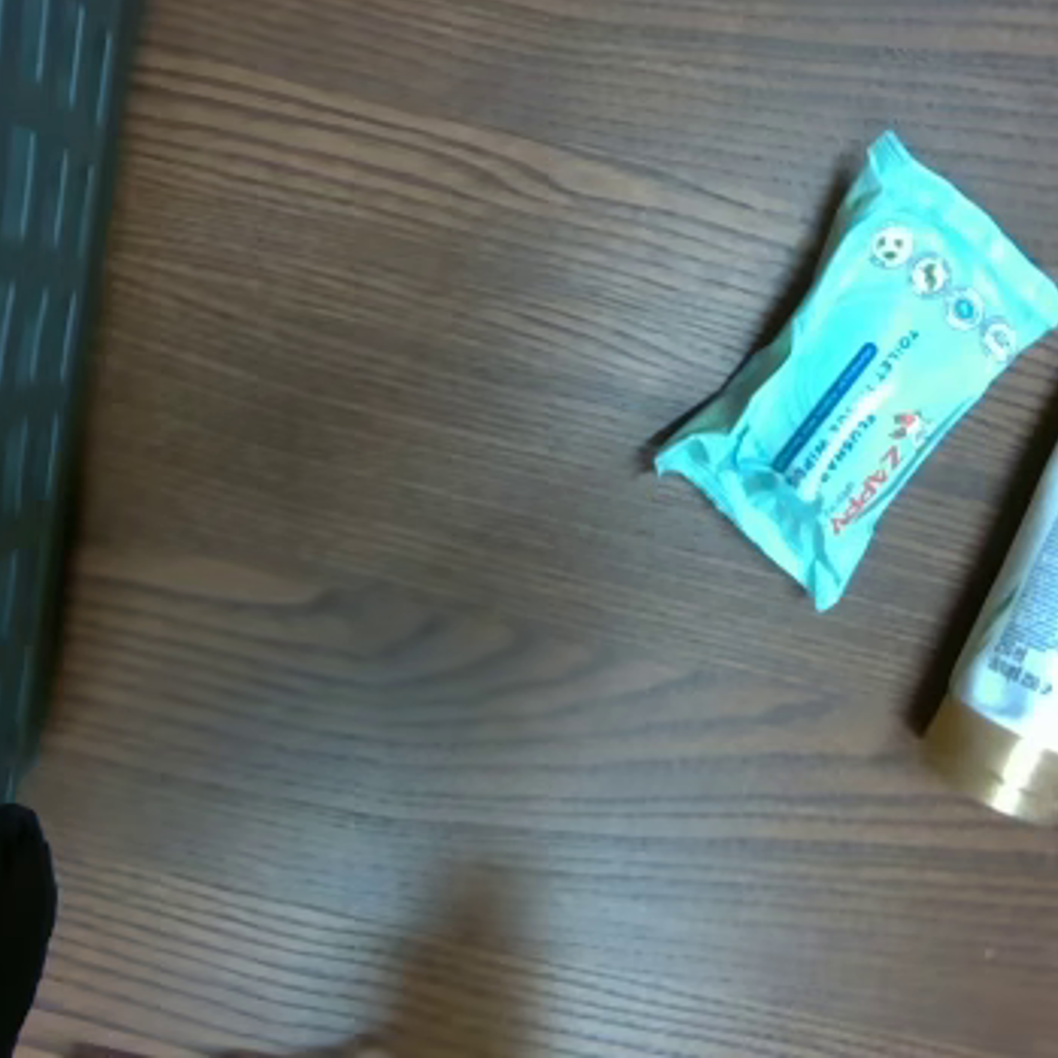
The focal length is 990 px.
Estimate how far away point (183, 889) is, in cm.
36.7
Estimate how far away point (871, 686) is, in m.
0.35
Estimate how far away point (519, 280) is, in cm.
33.3
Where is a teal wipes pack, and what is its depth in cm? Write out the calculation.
Location: (929, 304)
Edge pixels: (737, 522), (981, 213)
Apparent span = √((981 - 737)² + (522 - 213)²) = 394 px
True span ≈ 12.3 cm
Depth = focal length × true span / apparent span = 990 × 12.3 / 394 = 30.9 cm
